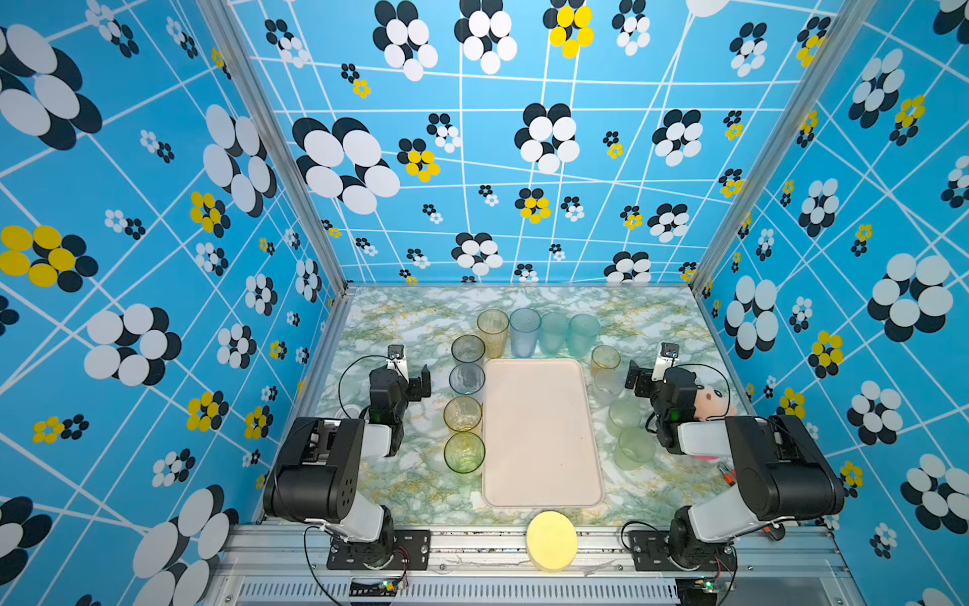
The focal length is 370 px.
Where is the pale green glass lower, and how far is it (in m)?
(634, 446), 0.888 m
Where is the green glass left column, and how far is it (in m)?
(465, 453), 0.844 m
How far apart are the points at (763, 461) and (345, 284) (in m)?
1.195
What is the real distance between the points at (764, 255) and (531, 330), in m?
0.635
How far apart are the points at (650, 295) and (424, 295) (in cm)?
73.5
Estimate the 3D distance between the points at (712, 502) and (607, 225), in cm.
76.2
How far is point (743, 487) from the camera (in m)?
0.492
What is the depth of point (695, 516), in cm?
64.1
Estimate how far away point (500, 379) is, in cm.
100.7
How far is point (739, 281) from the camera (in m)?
1.058
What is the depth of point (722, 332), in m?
1.133
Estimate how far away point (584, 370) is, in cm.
101.2
